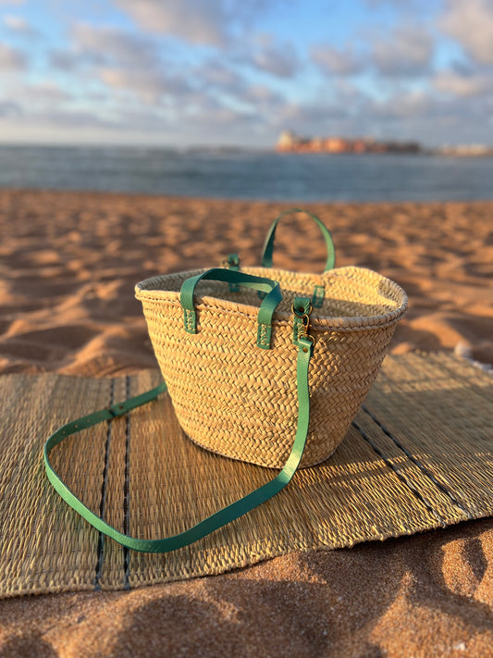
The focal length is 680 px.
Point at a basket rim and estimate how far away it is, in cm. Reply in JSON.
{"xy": [279, 316], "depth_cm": 78.0}
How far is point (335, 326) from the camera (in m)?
0.776
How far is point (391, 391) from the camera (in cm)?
112.1
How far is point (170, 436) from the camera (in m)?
0.963
